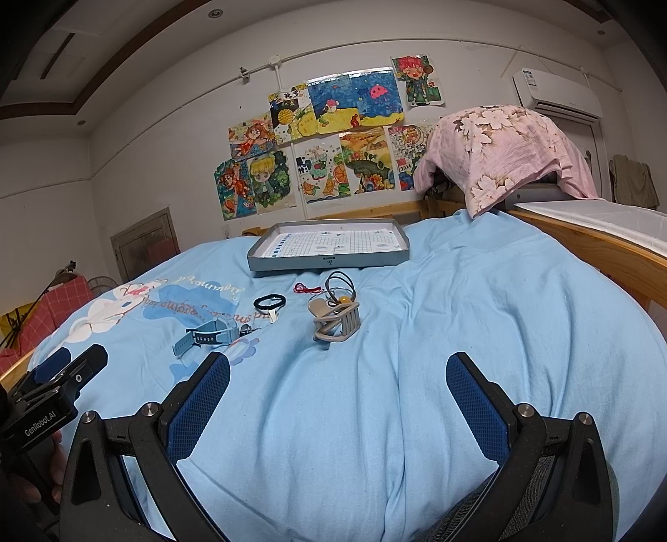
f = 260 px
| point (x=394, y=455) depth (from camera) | 15.9 centimeters |
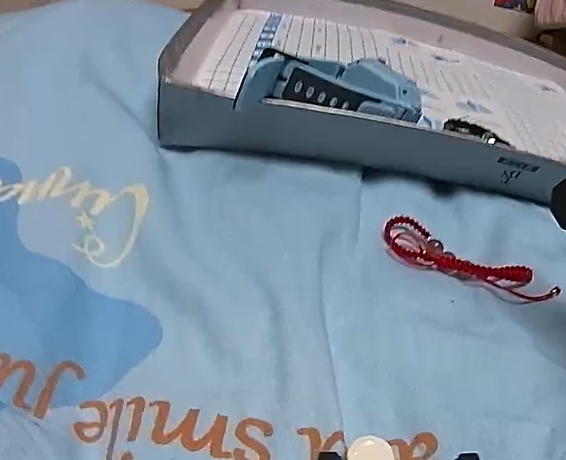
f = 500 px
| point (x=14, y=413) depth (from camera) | 11.8 centimeters |
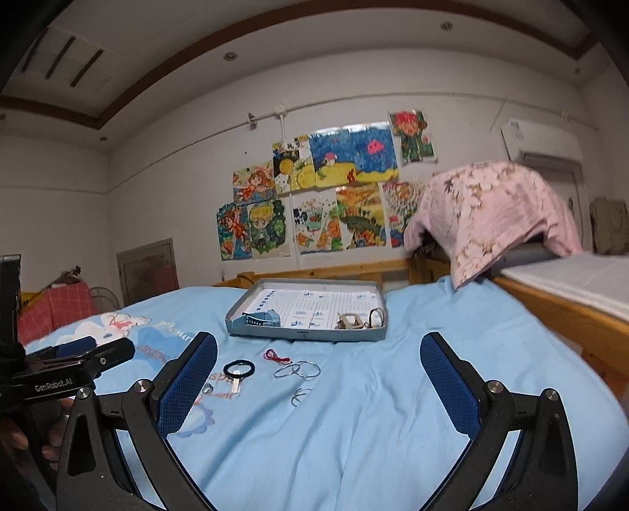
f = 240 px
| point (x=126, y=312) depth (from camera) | 56.2 centimeters |
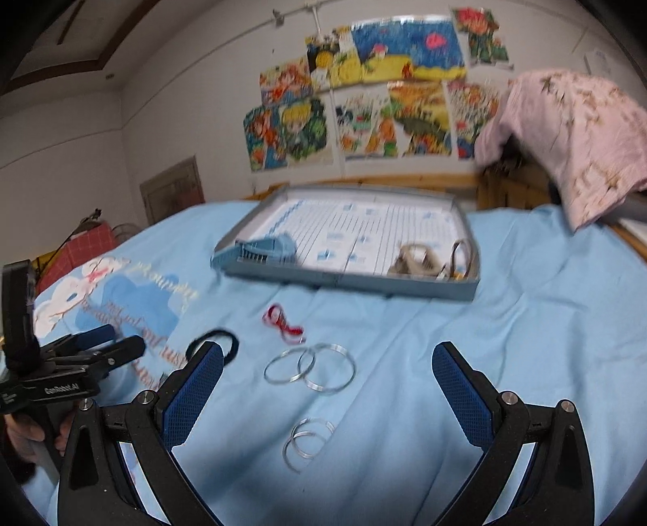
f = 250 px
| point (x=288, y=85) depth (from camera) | 101.6 centimeters |
